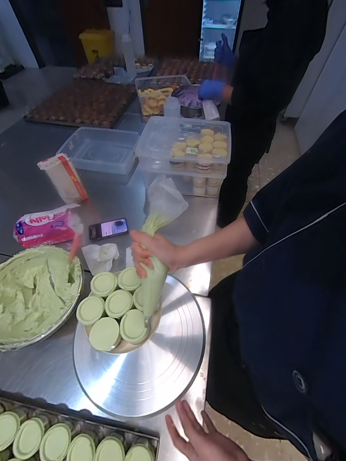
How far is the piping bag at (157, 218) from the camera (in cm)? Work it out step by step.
Edges: (170, 178), (145, 323)
True span across the view ≈ 29.9 cm
Apparent span = √((170 − 145)² + (323 − 178)²) = 147 px
Focal length ≈ 190 px
Distance from the camera = focal length × true span ÷ apparent span = 190 × 29.9 ÷ 147 = 38.6 cm
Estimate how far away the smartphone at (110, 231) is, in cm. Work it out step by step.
Edges: (89, 234), (127, 225)
True span across the view ≈ 15.4 cm
Apparent span = √((127 − 89)² + (234 − 225)²) = 39 px
Distance from the camera = focal length × true span ÷ apparent span = 190 × 15.4 ÷ 39 = 75.0 cm
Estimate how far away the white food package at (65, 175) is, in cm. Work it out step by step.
Edges: (49, 158), (82, 201)
True span across the view ≈ 22.0 cm
Apparent span = √((82 − 49)² + (201 − 158)²) = 54 px
Distance from the camera = focal length × true span ÷ apparent span = 190 × 22.0 ÷ 54 = 77.4 cm
